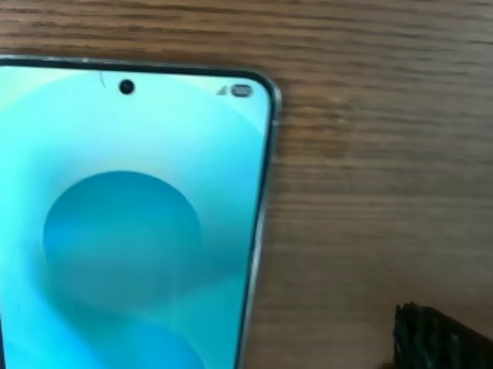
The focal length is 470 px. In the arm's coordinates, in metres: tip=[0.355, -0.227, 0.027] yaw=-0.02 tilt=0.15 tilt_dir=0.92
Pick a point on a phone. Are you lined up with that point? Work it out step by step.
Phone: at (122, 145)
Where the gripper would land: (173, 252)
Error right in the picture ≈ -0.012 m
Error up in the picture ≈ 0.030 m
Picture right, in the arm's axes = (cos(yaw), sin(yaw)) = (cos(-0.02), sin(-0.02)) = (1.000, -0.020)
Picture up, in the arm's axes = (-sin(yaw), cos(yaw)) = (0.020, 1.000)
Move = error right × picture right + error up × picture up = -0.012 × (1.000, -0.020) + 0.030 × (0.020, 1.000) = (-0.011, 0.030) m
New position = tip + move = (0.355, -0.227) + (-0.011, 0.030) = (0.344, -0.197) m
Length of the move = √((-0.011)² + 0.030²) = 0.032 m
Lined up (within 0.02 m)? 0.032 ≥ 0.02, so no
